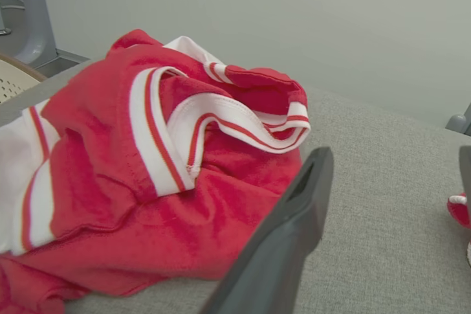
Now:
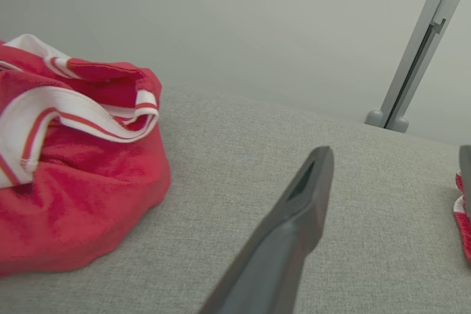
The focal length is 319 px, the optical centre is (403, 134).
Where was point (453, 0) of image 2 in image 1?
out of view
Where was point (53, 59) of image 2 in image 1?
[212, 65]
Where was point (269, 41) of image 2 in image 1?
[364, 40]
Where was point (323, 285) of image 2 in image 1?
out of view
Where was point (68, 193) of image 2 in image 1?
[227, 202]
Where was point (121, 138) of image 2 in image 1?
[273, 149]
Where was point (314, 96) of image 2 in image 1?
[400, 95]
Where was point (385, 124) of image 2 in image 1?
[466, 130]
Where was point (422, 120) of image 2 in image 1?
out of view
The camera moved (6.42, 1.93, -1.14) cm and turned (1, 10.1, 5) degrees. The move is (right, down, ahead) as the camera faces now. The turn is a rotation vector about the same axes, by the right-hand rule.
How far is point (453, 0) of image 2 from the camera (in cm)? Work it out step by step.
Same point in image 1: out of view, so can't triangulate
Estimated depth: about 68.5 cm
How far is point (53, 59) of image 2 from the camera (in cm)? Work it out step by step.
Same point in image 1: (212, 65)
Lens distortion: too large to triangulate
Estimated depth: about 19.7 cm
